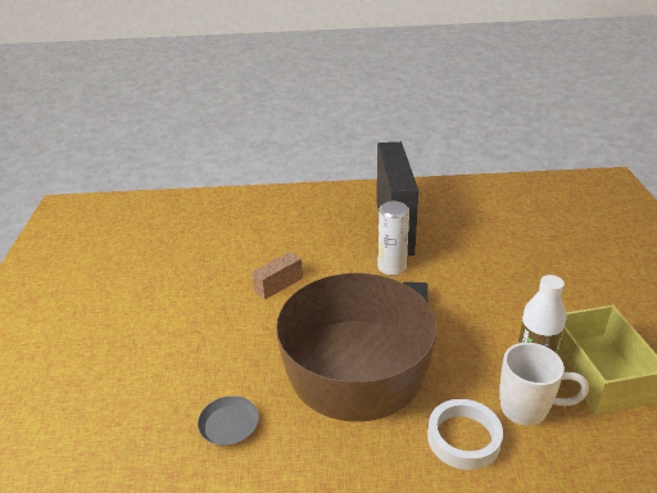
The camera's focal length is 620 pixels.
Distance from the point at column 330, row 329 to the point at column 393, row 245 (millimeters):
192
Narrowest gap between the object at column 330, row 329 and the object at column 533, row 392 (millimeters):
96
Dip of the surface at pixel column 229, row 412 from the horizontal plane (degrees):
1
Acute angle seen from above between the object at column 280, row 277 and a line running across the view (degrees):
42
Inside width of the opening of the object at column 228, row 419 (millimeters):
83
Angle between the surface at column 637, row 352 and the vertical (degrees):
0
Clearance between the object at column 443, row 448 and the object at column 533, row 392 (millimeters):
22
